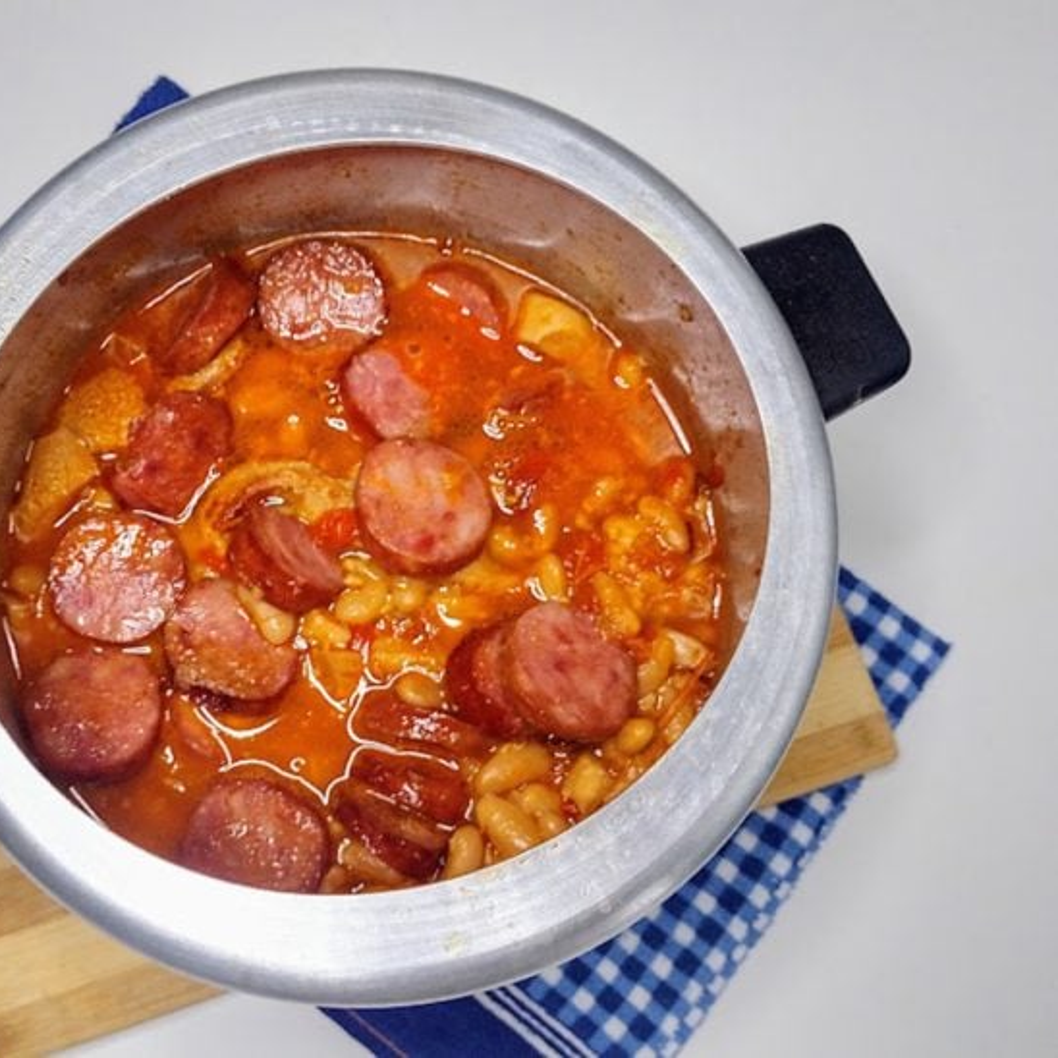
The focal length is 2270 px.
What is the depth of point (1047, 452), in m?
0.730
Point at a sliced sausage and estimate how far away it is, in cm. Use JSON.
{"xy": [257, 836], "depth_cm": 58.2}
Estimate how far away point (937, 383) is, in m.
0.732
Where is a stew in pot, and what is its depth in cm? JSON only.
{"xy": [356, 570], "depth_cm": 61.0}
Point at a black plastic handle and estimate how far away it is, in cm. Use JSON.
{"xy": [833, 313], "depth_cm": 59.6}
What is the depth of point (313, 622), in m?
0.602
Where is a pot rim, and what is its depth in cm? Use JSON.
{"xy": [441, 912], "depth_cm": 53.6}
